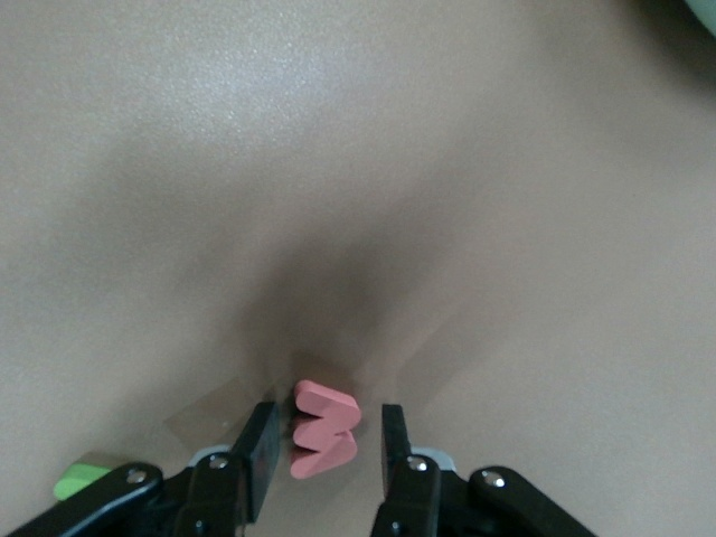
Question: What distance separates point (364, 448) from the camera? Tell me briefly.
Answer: In camera coordinates, point (364, 448) has a depth of 16.8 cm.

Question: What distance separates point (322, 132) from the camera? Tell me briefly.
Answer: In camera coordinates, point (322, 132) has a depth of 13.9 cm.

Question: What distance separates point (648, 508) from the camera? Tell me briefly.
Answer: In camera coordinates, point (648, 508) has a depth of 20.6 cm.

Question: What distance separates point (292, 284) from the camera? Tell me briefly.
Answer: In camera coordinates, point (292, 284) has a depth of 14.8 cm.

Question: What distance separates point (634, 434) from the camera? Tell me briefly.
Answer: In camera coordinates, point (634, 434) has a depth of 19.4 cm.

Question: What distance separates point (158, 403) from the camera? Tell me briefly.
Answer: In camera coordinates, point (158, 403) has a depth of 14.8 cm.

